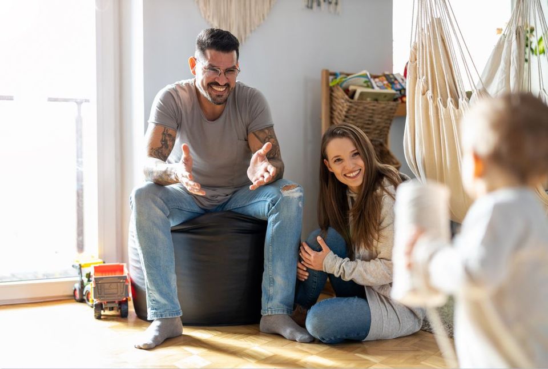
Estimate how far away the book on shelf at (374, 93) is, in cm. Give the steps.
Endpoints: (349, 92), (399, 97)
Actual size ≈ 22.5 cm
Apparent size = √((399 - 349)² + (97 - 92)²) = 50 px
Focal length ≈ 560 px
Depth = focal length · actual size / apparent size = 560 · 22.5 / 50 = 252.0 cm
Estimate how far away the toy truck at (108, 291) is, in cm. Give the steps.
Endpoints: (99, 264), (99, 319)
Actual size ≈ 20.4 cm
Apparent size = 319 - 264 = 55 px
Depth = focal length · actual size / apparent size = 560 · 20.4 / 55 = 207.7 cm
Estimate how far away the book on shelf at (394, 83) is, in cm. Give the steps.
Endpoints: (385, 73), (405, 103)
Actual size ≈ 17.0 cm
Apparent size = √((405 - 385)² + (103 - 73)²) = 36 px
Depth = focal length · actual size / apparent size = 560 · 17.0 / 36 = 264.4 cm
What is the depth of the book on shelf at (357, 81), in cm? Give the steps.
Endpoints: (339, 84), (374, 83)
Actual size ≈ 15.8 cm
Apparent size = √((374 - 339)² + (84 - 83)²) = 35 px
Depth = focal length · actual size / apparent size = 560 · 15.8 / 35 = 252.8 cm
